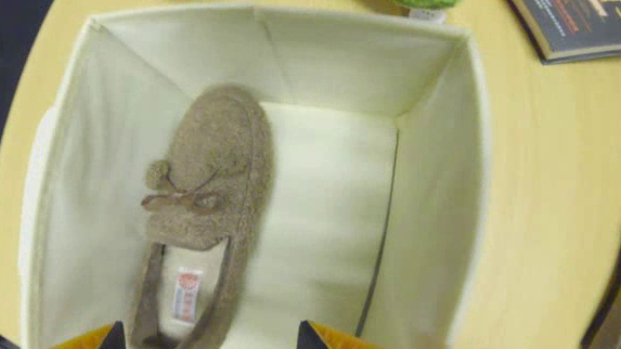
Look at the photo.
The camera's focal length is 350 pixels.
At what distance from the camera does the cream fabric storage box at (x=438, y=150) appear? I'd say 18.3 centimeters.
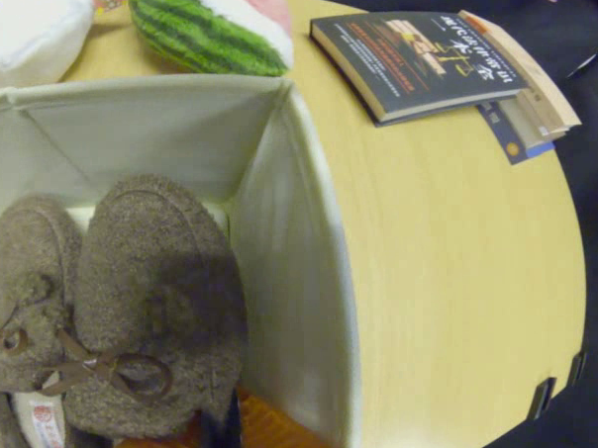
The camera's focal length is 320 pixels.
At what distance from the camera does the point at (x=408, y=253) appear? I'd say 29.8 centimeters.
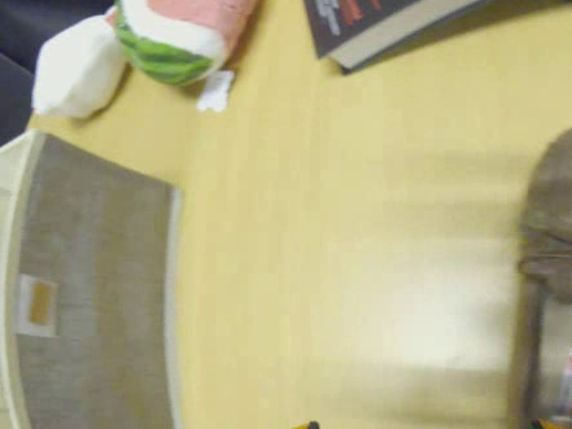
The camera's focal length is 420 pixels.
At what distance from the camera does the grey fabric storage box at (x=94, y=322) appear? I'd say 28.9 centimeters.
